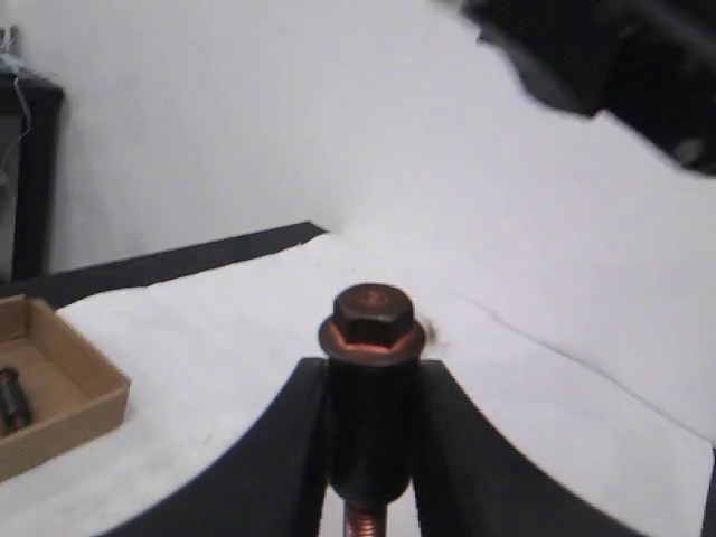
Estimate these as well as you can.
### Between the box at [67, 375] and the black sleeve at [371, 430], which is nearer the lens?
the black sleeve

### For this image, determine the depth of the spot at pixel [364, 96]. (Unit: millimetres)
806 mm

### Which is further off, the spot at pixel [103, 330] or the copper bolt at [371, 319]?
the spot at pixel [103, 330]

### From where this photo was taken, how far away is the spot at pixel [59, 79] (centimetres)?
126.4 cm

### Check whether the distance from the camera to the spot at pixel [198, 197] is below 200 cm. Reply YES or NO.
YES

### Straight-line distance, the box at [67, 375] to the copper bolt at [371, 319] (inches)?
18.3 in

